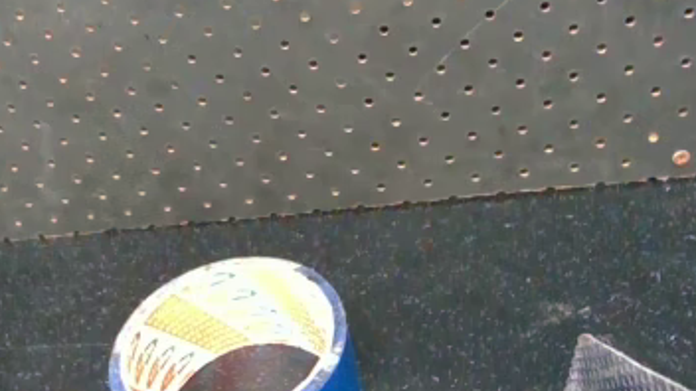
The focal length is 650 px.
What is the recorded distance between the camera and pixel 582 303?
304 mm

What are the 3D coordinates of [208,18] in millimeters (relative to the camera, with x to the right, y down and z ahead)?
(-73, -92, 327)

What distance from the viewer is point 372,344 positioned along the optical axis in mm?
300

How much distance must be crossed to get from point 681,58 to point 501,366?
175 millimetres

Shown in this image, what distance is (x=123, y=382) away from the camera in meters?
0.238

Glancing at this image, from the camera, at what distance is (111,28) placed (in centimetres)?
33.3

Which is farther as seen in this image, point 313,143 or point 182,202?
point 182,202

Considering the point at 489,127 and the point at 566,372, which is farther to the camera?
the point at 489,127

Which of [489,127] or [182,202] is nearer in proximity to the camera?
[489,127]

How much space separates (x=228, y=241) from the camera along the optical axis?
37.5 cm

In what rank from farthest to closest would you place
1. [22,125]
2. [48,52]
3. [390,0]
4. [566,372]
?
[22,125] → [48,52] → [390,0] → [566,372]

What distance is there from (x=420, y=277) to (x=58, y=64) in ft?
0.750

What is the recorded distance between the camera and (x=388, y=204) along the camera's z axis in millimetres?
380

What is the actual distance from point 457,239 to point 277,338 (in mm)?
111

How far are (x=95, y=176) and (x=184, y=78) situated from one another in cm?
9.1

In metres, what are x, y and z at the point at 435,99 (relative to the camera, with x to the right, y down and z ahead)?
(0.045, -0.051, 0.345)

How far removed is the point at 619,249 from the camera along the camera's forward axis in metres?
0.329

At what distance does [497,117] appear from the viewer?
0.349 m

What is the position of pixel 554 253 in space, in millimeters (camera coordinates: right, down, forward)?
(99, 28, 332)

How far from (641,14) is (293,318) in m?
0.216

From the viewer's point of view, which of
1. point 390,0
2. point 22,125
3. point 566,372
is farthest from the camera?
point 22,125

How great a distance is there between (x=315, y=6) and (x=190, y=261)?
15.9 cm

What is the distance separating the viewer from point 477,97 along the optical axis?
1.126ft
